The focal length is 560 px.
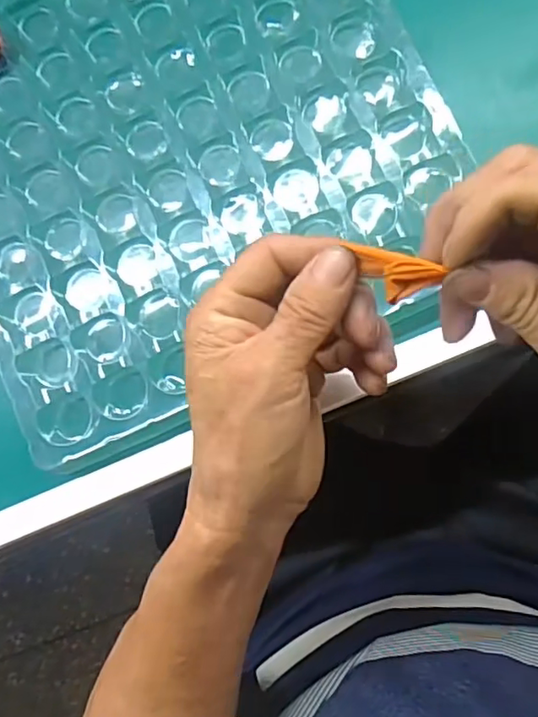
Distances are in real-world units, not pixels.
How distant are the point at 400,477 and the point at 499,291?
31.7 cm

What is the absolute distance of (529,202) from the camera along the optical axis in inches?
6.52

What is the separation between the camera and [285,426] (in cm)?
21.1

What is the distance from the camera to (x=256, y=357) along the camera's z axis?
20.6 centimetres

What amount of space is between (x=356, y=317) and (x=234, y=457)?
72 mm

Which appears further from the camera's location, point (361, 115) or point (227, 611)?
point (361, 115)

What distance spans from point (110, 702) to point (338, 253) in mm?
246

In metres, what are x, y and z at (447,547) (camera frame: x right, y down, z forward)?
(0.144, 0.153, 0.436)

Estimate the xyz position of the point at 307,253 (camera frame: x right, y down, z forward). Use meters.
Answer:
(0.016, -0.042, 0.225)

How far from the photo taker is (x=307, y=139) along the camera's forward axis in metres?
0.317

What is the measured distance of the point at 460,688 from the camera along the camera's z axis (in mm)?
262

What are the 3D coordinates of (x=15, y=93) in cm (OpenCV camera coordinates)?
(-15.9, -16.7, 37.2)

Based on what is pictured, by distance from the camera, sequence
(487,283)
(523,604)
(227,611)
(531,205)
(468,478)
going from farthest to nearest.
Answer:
(468,478) → (523,604) → (227,611) → (487,283) → (531,205)

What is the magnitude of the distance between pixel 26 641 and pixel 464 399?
1049 millimetres

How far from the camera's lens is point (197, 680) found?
10.54 inches

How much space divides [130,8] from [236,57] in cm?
7.2

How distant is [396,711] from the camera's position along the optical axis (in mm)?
252

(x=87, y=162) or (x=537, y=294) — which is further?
(x=87, y=162)

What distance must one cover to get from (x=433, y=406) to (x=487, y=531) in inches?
4.39

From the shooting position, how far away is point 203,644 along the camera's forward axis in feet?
0.850

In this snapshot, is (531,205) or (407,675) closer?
(531,205)

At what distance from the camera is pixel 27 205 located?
1.121ft

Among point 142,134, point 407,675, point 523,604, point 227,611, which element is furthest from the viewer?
point 523,604
